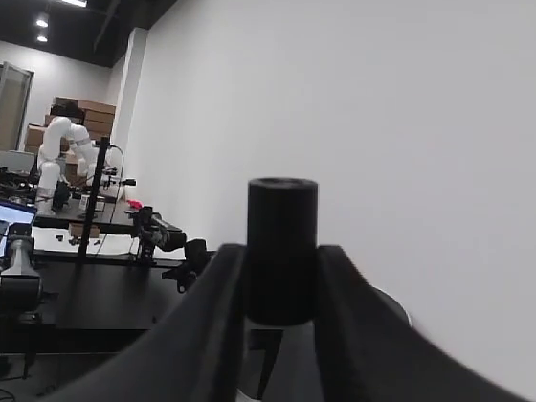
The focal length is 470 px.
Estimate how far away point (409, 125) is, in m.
1.262
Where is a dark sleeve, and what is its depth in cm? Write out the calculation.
Position in the image: (281, 215)
Opposite edges: (280, 326), (282, 178)
Apparent size = √((282 - 280)² + (326 - 178)²) = 148 px
Actual size ≈ 3.5 cm
Distance = focal length · actual size / apparent size = 470 · 3.5 / 148 = 11.1 cm
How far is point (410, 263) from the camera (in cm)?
118.2
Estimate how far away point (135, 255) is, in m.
2.268
